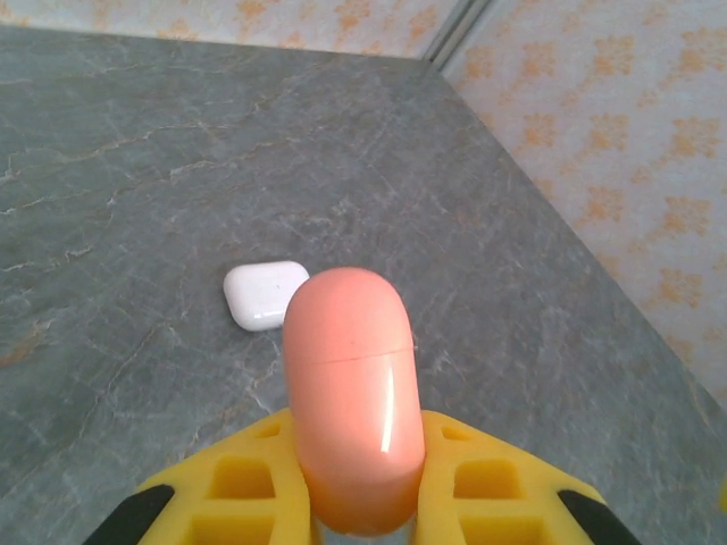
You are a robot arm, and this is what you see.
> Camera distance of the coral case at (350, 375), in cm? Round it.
~6 centimeters
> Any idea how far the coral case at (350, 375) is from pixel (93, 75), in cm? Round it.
~38 centimeters
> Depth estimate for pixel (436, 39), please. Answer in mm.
~681 millimeters
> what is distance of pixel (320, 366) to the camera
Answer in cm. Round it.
~7 centimeters
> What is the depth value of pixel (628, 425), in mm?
~423 millimeters
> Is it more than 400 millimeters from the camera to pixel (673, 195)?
Yes
